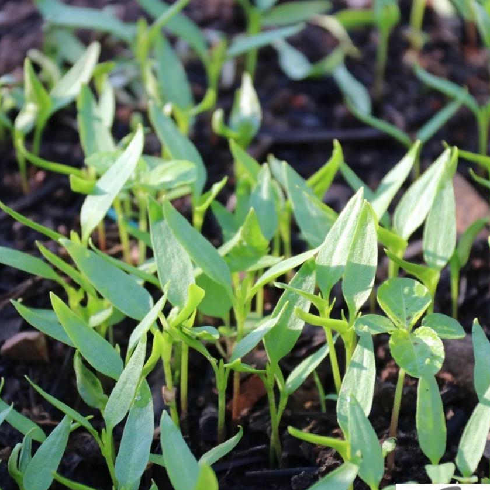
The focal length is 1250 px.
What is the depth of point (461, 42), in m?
0.56
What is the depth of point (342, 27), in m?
0.55
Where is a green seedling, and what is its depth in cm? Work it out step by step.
Pixel: (407, 336)
Edge pixels: (392, 462), (404, 278)
Apparent span = √((404 − 392)² + (462 − 278)²) = 184 px
Real span ≈ 5.0 cm
Distance from the camera = focal length × real span ÷ apparent span = 1250 × 5.0 ÷ 184 = 34.0 cm
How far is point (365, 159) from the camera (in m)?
0.49
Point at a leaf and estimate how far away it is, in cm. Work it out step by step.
Pixel: (110, 185)
Edge pixels: (80, 236), (143, 131)
Apparent span = √((143 − 80)² + (236 − 131)²) = 122 px
Real span ≈ 3.6 cm
Distance from the camera = focal length × real span ÷ apparent span = 1250 × 3.6 ÷ 122 = 36.9 cm
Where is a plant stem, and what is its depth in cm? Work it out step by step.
Pixel: (396, 413)
Edge pixels: (389, 468), (401, 368)
Apparent span = √((401 − 389)² + (468 − 368)²) = 101 px
Real span ≈ 2.8 cm
Distance from the camera = focal length × real span ÷ apparent span = 1250 × 2.8 ÷ 101 = 34.7 cm
